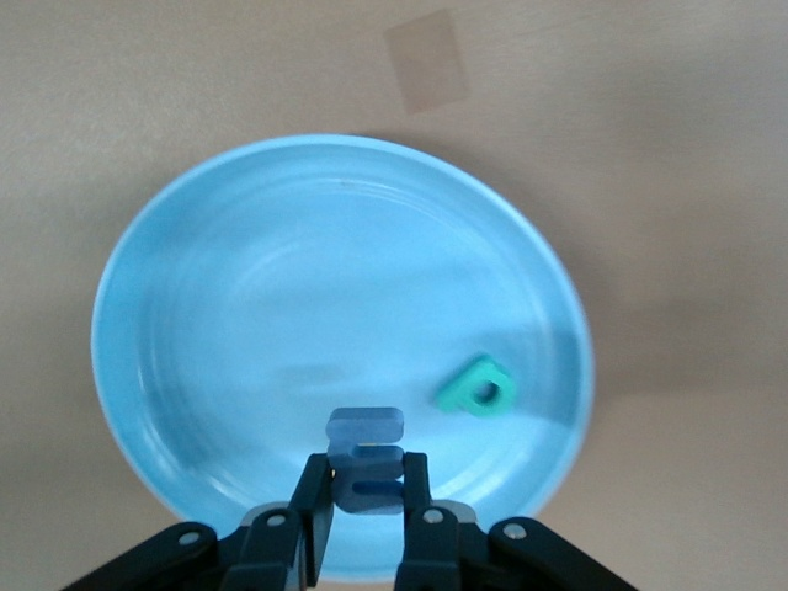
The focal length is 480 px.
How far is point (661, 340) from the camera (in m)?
0.200
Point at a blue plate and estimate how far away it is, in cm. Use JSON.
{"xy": [308, 276], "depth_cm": 19.5}
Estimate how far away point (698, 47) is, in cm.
16.4
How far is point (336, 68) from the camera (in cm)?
17.2
